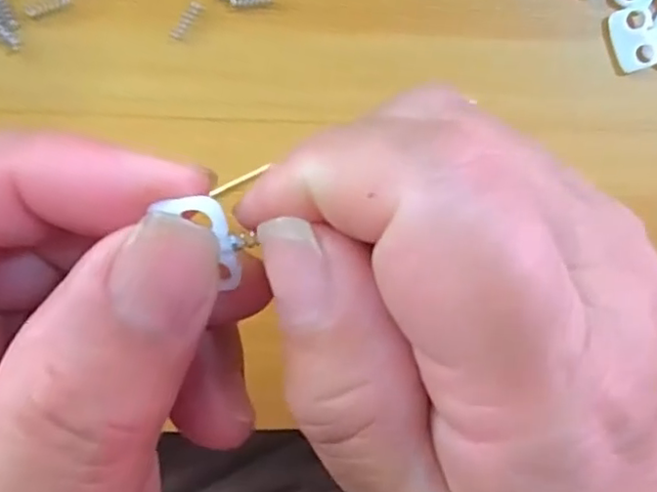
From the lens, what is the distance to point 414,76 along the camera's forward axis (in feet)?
0.57

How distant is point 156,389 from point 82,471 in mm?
13

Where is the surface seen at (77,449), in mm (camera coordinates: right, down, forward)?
(-33, 27, 88)

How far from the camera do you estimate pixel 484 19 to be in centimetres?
17.1

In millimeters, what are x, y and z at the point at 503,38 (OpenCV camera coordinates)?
(52, -61, 172)

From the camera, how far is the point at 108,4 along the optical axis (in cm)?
17.3

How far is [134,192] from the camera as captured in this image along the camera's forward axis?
0.310ft

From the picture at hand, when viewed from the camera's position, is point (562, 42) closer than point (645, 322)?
No

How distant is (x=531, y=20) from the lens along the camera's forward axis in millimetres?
170

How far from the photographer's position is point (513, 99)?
0.582ft

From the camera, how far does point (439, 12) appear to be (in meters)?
0.17

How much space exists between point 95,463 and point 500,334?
0.06 m

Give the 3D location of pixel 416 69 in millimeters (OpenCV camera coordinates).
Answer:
(26, -52, 175)

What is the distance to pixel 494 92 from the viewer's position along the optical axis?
176mm

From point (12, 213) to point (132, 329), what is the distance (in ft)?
0.08

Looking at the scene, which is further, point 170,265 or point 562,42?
point 562,42

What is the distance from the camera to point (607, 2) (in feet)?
0.55

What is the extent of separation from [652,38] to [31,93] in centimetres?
17.8

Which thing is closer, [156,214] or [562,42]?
[156,214]

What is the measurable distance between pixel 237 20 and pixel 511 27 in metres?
0.08
